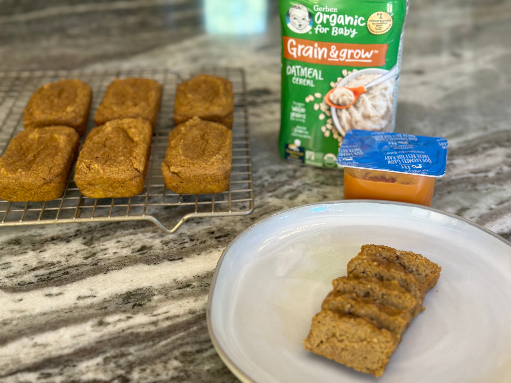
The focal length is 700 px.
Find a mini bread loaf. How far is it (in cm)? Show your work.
Pixel: (372, 308)
Opposite edges: (330, 358), (416, 254)
Size in pixels = √((416 - 330)² + (358 - 254)²) = 135 px
Actual size ≈ 8.6 cm
Distance = focal length · actual size / size in pixels = 700 · 8.6 / 135 = 44.6 cm
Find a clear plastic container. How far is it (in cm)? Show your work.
Pixel: (388, 186)
Opposite edges: (344, 182), (433, 190)
Size in pixels = √((433 - 344)² + (190 - 182)²) = 89 px
Actual size ≈ 6.9 cm
Distance = focal length · actual size / size in pixels = 700 · 6.9 / 89 = 54.3 cm
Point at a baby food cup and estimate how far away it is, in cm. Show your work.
Pixel: (391, 166)
Opposite edges: (337, 163), (444, 168)
Size in pixels = √((444 - 337)² + (168 - 163)²) = 107 px
Actual size ≈ 8.3 cm
Distance = focal length · actual size / size in pixels = 700 · 8.3 / 107 = 54.3 cm
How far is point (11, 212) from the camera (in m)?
0.56
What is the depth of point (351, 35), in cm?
55.0
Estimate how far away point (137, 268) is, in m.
0.52
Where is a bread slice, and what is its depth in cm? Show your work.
Pixel: (351, 341)
Opposite edges: (310, 328), (391, 355)
Size in pixels = √((391 - 310)² + (355 - 328)²) = 85 px
Actual size ≈ 5.2 cm
Distance = focal length · actual size / size in pixels = 700 · 5.2 / 85 = 42.8 cm
